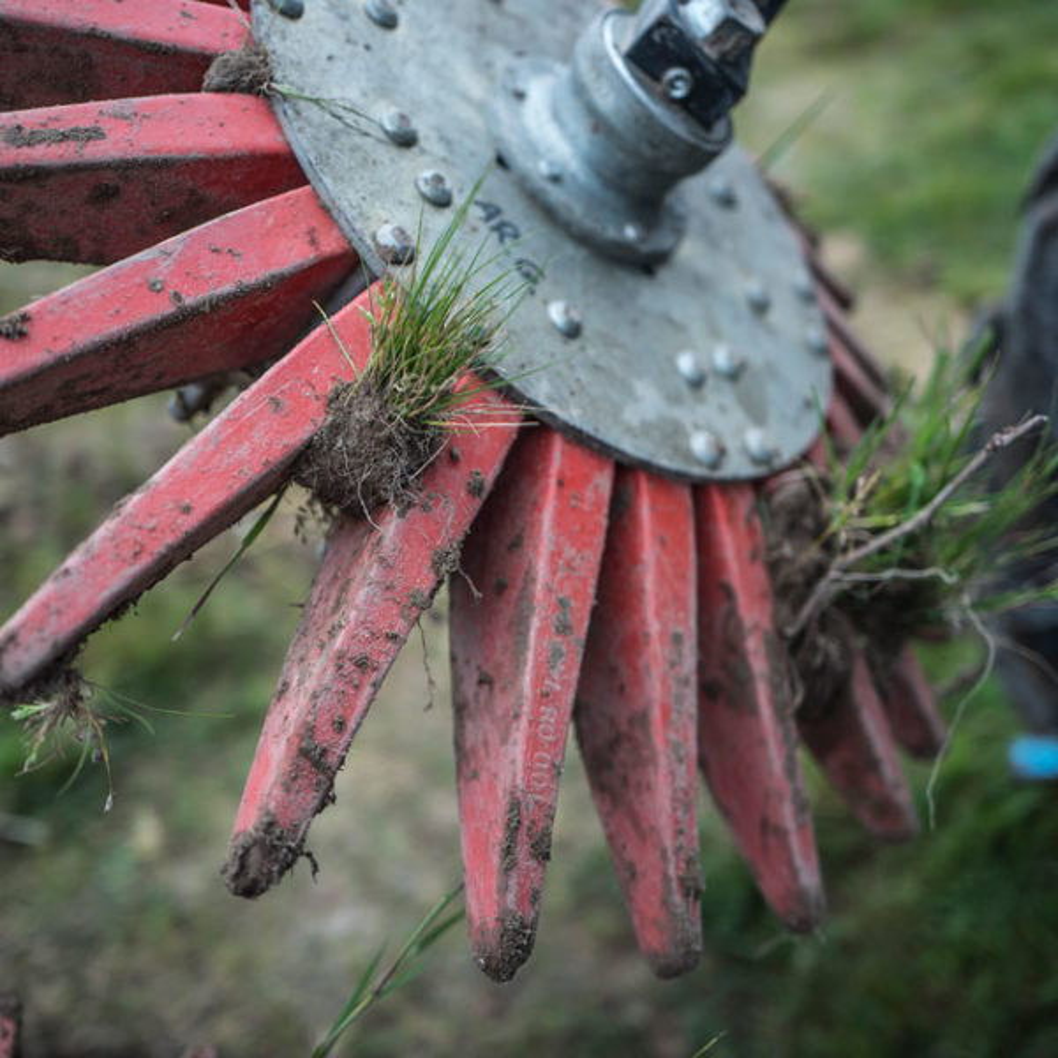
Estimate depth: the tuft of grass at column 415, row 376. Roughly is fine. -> 17 in
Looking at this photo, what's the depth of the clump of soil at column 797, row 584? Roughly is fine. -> 21 in
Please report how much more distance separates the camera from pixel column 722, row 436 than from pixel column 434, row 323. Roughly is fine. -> 3 in
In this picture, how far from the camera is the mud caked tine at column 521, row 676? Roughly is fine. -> 18 in
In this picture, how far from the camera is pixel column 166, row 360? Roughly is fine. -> 18 in
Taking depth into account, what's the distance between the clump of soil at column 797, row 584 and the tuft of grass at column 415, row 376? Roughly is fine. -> 6 in
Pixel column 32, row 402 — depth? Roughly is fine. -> 17 in
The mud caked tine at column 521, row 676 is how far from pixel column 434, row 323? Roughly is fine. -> 4 in
